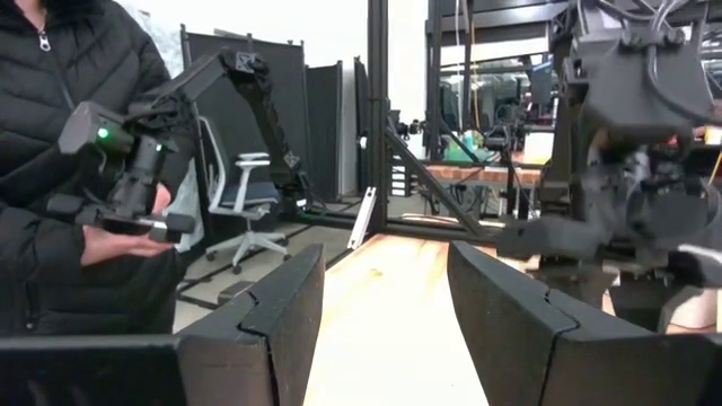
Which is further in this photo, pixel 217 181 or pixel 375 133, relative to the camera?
pixel 217 181

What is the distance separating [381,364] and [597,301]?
228mm

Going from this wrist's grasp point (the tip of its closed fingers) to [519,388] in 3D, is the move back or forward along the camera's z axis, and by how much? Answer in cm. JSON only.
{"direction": "back", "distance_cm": 3.8}

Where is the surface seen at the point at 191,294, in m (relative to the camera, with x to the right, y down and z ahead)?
(-1.110, 0.618, 2.415)

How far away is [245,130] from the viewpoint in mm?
3055

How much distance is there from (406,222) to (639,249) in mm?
629

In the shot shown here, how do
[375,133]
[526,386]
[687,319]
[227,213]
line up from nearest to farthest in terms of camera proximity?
[526,386] → [687,319] → [375,133] → [227,213]

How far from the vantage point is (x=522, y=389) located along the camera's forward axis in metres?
0.070

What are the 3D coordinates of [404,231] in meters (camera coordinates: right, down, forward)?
(0.103, 0.067, 0.824)

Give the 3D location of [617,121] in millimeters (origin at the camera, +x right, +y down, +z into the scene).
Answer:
(159, -49, 223)

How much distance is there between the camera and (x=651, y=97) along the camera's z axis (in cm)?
22.0

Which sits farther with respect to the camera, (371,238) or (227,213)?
(227,213)

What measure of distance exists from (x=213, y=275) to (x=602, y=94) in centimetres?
281.7

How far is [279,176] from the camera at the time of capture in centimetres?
91.1

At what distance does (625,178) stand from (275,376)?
0.950 ft

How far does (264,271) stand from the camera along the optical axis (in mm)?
2783

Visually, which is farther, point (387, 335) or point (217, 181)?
point (217, 181)

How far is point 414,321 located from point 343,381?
14.0 cm

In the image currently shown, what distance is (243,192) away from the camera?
281.1cm

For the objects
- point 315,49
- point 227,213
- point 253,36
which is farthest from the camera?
point 315,49

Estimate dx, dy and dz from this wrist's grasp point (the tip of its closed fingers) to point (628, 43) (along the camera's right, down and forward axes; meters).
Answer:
(0.162, -0.119, 0.121)

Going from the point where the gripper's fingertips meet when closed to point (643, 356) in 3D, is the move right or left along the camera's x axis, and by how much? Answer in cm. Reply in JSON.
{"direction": "right", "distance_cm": 2.4}

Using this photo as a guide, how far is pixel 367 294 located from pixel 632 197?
1.238 feet

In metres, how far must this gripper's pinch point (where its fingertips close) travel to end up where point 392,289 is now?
0.476

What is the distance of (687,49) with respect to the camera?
0.728 ft

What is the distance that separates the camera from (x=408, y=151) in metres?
0.793

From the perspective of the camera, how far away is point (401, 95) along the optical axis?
11.078ft
